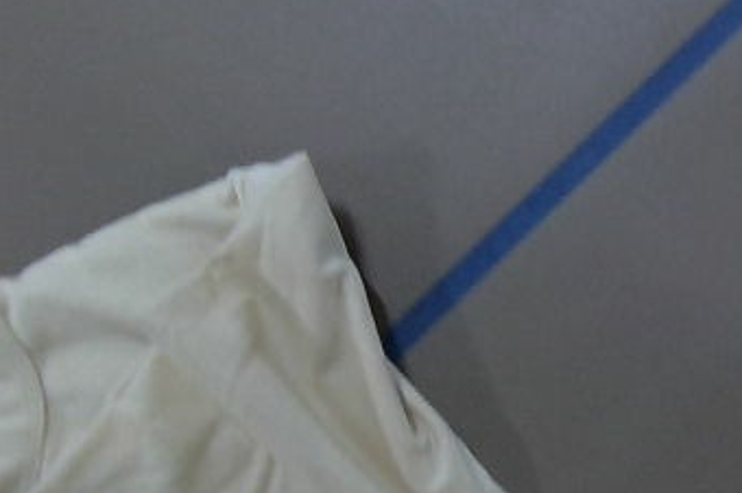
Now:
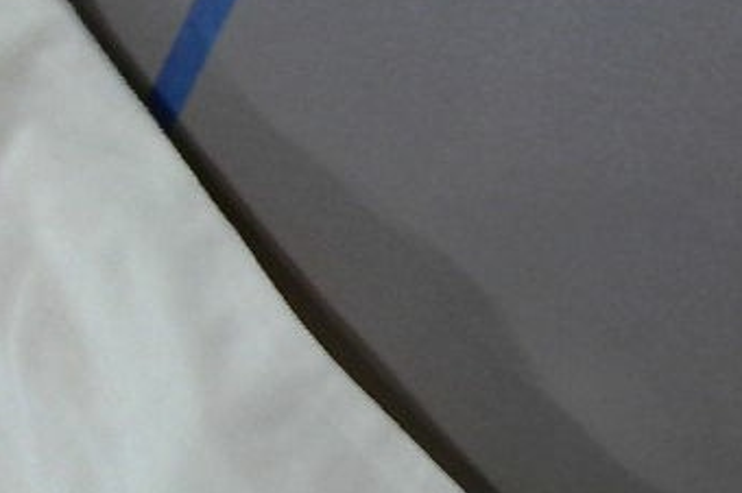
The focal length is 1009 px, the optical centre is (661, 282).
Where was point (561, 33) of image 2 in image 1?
[730, 341]
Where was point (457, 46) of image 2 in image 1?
[661, 329]
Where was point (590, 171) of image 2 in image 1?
[732, 421]
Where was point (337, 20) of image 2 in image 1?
[581, 289]
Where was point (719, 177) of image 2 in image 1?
out of view
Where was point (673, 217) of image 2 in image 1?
out of view
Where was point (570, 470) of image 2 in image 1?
out of view
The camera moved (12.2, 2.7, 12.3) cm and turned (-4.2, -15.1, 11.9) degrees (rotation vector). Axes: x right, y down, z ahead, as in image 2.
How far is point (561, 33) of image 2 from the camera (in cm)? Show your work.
Match in image 1: (730, 341)
Lens distortion: small
With the camera's turn undone = (730, 341) rotated by (4.2, 15.1, -11.9) degrees = (1010, 223)
Shift in x = 1010 - 561 = 449 px
Pixels from centre = 1010 - 661 = 349 px
Depth = (focal length * move right - pixels from centre * move ahead) / shift = (1009 * 12.2 - 349 * 12.3) / 449 = (12309.8 - 4292.7) / 449 = 8017.1 / 449 = 17.9 cm
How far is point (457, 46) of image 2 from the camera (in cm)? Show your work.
Match in image 1: (661, 329)
Lens distortion: small
With the camera's turn undone = (661, 329) rotated by (4.2, 15.1, -11.9) degrees = (934, 226)
Shift in x = 934 - 457 = 477 px
Pixels from centre = 934 - 661 = 273 px
Depth = (focal length * move right - pixels from centre * move ahead) / shift = (1009 * 12.2 - 273 * 12.3) / 477 = (12309.8 - 3357.9) / 477 = 8951.9 / 477 = 18.8 cm
